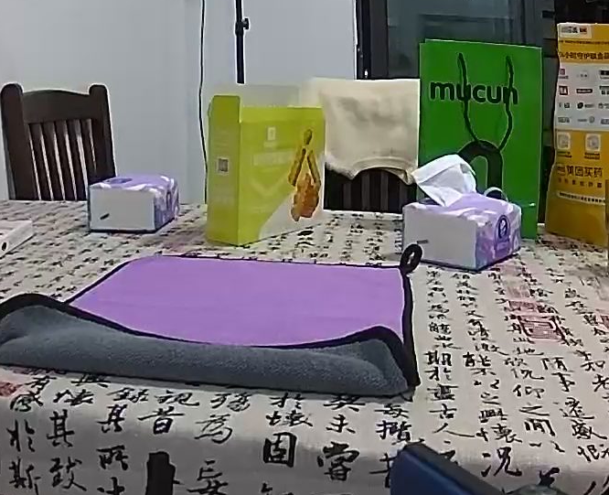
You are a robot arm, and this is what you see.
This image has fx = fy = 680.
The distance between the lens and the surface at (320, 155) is 38.1 inches.
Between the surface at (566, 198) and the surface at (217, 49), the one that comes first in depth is the surface at (566, 198).
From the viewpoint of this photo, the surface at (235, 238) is 32.5 inches away.
